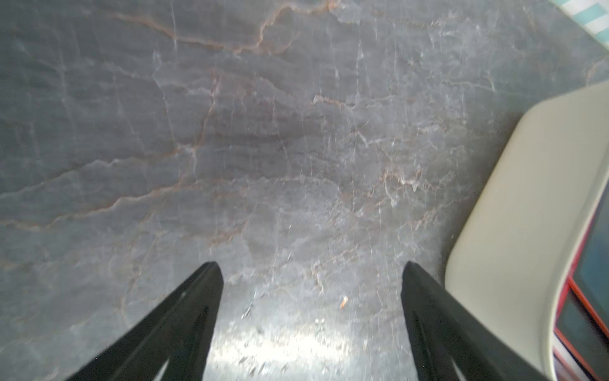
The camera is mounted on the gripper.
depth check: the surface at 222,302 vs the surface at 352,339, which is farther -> The surface at 352,339
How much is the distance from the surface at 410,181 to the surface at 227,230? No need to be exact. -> Approx. 16 cm
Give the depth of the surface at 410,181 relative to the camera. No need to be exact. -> Approx. 19 cm
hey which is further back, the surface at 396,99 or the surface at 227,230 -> The surface at 396,99
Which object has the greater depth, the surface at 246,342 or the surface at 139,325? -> The surface at 246,342
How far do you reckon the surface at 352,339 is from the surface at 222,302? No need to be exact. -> Approx. 10 cm
